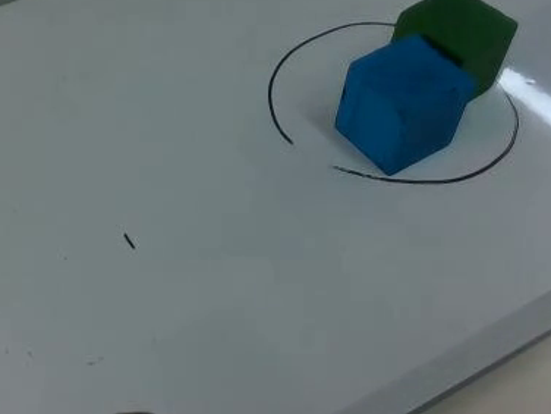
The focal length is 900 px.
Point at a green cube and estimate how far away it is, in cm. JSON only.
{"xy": [460, 22], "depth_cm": 51.8}
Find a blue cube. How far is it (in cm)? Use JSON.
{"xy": [405, 103], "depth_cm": 47.8}
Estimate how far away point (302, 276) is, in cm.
46.7
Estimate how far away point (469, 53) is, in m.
0.506
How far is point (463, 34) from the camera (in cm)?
51.2
